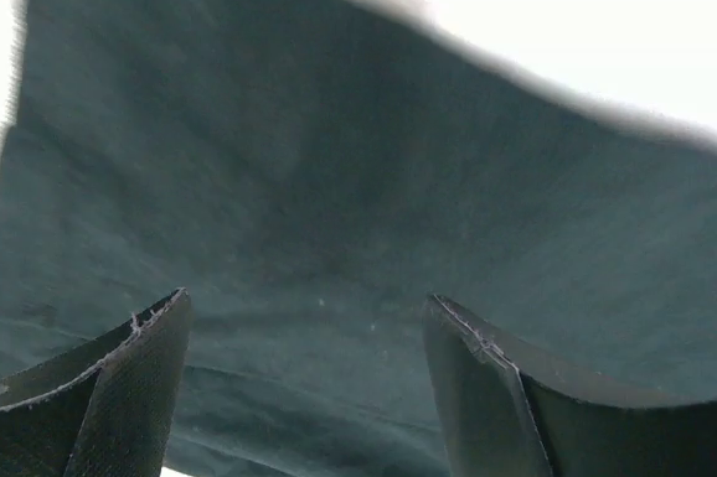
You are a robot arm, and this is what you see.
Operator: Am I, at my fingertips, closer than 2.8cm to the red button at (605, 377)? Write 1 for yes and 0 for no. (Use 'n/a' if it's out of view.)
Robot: n/a
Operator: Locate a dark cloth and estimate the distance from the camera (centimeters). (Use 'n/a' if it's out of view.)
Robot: (333, 192), 16.7cm
